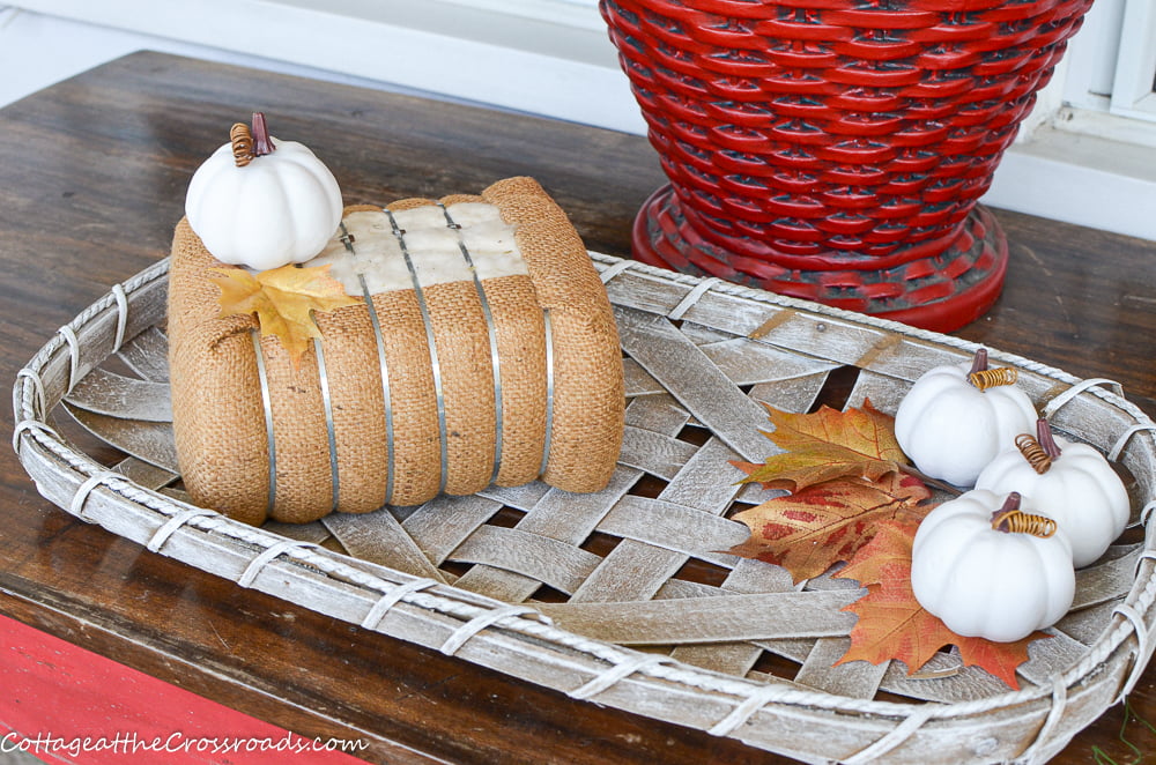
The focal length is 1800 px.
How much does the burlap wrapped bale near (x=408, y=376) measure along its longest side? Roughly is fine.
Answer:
223 mm.
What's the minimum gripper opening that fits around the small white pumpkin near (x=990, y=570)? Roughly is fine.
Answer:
78 mm.
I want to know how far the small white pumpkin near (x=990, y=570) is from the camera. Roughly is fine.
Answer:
807 mm.
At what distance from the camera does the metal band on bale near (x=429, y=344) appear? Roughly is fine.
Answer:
886 mm.
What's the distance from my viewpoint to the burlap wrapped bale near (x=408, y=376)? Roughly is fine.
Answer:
886 mm.
